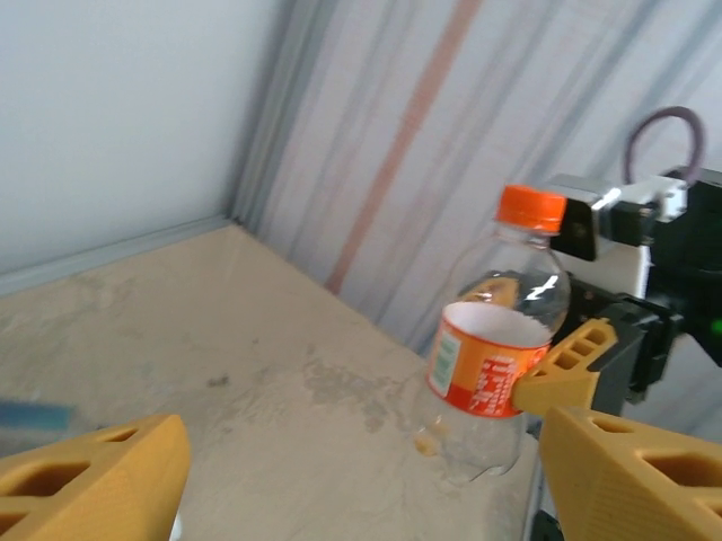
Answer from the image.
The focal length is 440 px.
With fingers that open to 1.1 inches, is the orange cap near x=525, y=207 narrow enough for the gripper to close around it?
=> Yes.
Imagine sliding the orange cap near x=525, y=207 to where the orange-capped bottle near x=508, y=286 is: how far left/right, up/down and forward/back does it go, by the camera's axes?
=> Left 0.2 inches, down 1.5 inches, forward 0.2 inches.
